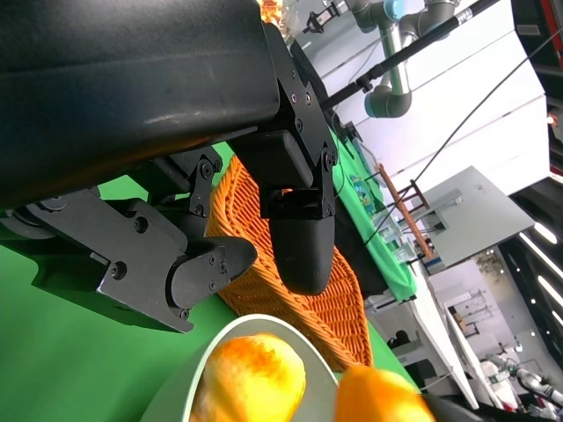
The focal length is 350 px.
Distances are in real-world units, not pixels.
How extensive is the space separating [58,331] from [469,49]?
209.8 cm

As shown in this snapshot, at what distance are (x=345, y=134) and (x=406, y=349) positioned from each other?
3.061ft

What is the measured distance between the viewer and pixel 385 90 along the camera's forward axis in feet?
4.769

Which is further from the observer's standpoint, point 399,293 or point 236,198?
point 399,293

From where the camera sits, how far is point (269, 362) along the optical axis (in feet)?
0.663

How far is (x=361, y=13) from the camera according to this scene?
126.7 centimetres

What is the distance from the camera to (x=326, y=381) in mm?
291

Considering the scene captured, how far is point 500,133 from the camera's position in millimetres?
1886

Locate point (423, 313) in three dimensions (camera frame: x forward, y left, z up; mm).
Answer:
(1319, -524, -392)

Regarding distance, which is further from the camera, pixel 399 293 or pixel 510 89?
pixel 510 89

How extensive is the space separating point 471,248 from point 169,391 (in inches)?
55.66

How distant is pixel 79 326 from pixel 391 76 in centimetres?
142.0

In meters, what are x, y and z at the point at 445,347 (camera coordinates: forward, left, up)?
(1.385, -0.642, -0.553)

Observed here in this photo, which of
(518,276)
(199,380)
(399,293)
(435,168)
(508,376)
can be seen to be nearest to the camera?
(199,380)

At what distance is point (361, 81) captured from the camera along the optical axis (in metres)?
0.796

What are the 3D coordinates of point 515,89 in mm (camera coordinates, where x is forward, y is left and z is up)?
(1780, -1193, 644)

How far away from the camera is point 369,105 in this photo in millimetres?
1513

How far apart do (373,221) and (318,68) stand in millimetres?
1066

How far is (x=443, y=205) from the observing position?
158.2cm

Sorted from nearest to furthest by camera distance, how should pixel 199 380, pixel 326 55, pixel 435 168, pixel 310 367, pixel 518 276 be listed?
pixel 199 380
pixel 310 367
pixel 326 55
pixel 435 168
pixel 518 276

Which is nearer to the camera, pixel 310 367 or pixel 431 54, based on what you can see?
pixel 310 367

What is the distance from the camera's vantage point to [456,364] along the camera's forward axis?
1405 mm

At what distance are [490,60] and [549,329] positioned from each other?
4836 mm
